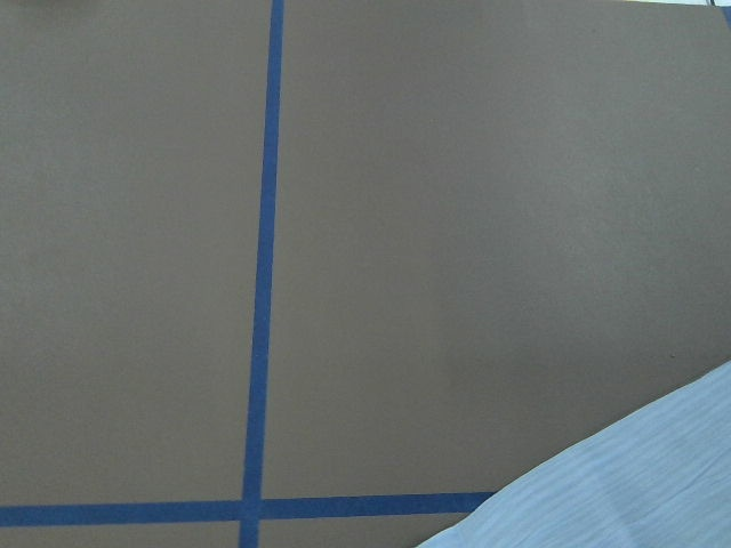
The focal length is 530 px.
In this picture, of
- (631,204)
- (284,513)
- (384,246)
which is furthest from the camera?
(631,204)

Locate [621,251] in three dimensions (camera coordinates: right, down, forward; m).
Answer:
(0.173, -0.017, 0.359)

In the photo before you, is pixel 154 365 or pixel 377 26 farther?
pixel 377 26

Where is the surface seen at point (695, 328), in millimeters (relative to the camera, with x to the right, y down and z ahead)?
(211, 33, 341)

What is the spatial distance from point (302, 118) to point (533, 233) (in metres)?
0.18

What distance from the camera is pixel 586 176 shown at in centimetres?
38.2

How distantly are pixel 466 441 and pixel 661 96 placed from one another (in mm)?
321

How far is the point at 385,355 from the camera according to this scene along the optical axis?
314mm

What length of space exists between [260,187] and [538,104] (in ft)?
0.72

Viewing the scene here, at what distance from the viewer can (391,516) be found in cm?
27.9

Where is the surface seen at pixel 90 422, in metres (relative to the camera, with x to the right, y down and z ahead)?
(-0.147, 0.078, 0.283)

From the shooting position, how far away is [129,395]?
0.955 ft

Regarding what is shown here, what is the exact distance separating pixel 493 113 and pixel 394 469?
0.868 ft

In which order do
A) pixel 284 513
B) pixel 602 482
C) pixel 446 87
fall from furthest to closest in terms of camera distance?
pixel 446 87, pixel 602 482, pixel 284 513

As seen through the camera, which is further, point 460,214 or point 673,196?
point 673,196

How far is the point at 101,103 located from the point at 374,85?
19.4 cm

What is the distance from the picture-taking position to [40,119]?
14.12 inches

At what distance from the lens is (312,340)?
314 millimetres

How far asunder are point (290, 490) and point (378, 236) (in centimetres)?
16.1

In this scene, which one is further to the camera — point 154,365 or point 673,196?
point 673,196

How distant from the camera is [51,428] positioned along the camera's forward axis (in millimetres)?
280

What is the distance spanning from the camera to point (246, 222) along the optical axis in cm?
34.1

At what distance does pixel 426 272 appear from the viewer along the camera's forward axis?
339 millimetres
